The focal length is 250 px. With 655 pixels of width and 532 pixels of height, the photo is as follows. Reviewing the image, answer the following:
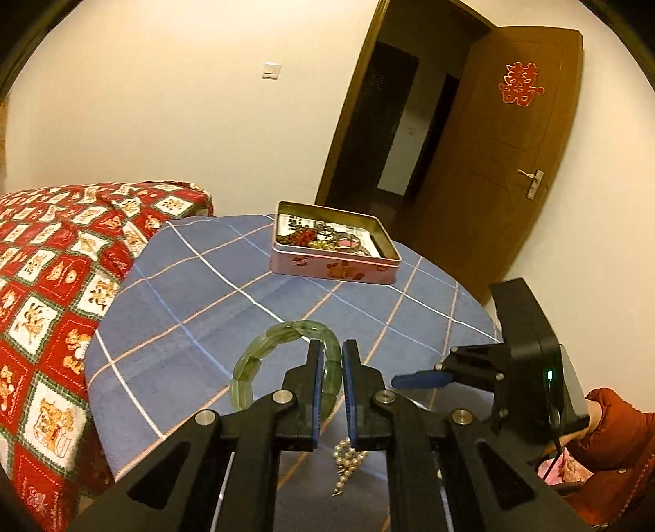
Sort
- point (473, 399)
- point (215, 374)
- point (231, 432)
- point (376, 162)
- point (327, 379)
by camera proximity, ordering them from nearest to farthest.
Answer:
point (231, 432), point (327, 379), point (215, 374), point (473, 399), point (376, 162)

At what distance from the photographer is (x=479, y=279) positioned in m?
1.178

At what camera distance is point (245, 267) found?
0.338m

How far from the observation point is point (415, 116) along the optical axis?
8.373 feet

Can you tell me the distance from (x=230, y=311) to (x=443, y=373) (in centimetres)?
23.2

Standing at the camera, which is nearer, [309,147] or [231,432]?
[231,432]

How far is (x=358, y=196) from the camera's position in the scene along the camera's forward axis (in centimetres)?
297.6

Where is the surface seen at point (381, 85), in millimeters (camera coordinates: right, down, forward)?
(617, -2347, 2283)

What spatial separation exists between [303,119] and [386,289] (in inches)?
47.87

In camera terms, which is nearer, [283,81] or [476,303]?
[476,303]

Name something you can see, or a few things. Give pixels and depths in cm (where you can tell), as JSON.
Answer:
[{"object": "round blue checked table", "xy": [197, 311], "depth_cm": 25.1}, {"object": "pink tin", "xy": [334, 268], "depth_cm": 36.1}, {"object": "green jade bracelet", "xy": [262, 356]}, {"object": "brown door", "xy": [491, 164], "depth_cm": 106.0}, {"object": "red patterned quilt", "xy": [49, 262]}]

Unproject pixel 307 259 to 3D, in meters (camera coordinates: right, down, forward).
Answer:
(-0.031, -0.031, 0.345)

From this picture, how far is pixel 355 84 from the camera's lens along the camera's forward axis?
107.2 centimetres

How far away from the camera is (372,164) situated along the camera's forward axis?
9.568 feet

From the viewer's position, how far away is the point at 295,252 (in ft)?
1.101

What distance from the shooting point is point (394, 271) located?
0.385 m

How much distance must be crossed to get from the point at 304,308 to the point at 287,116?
1.268m

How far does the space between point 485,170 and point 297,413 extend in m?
1.515
